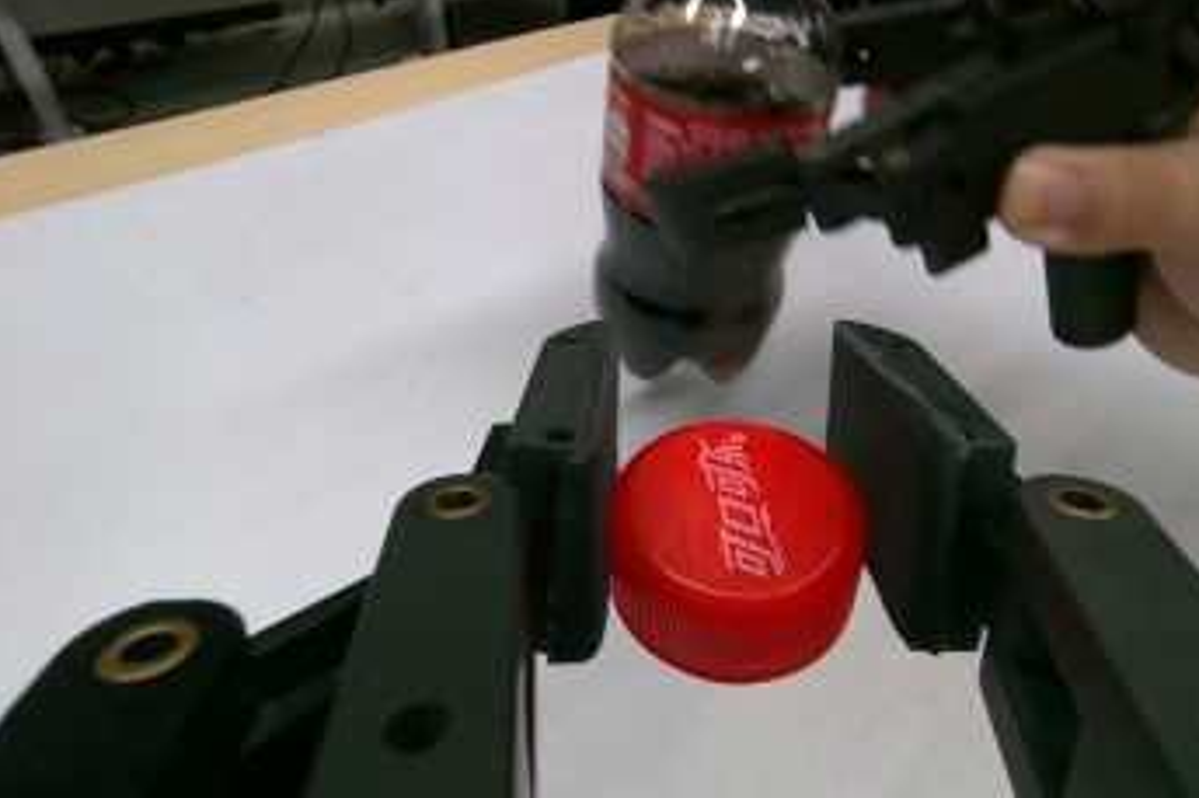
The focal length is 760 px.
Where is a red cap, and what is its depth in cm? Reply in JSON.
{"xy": [737, 548], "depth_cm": 9.0}
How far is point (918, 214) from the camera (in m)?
0.16
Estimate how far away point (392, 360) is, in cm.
29.0
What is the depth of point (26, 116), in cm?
133.7
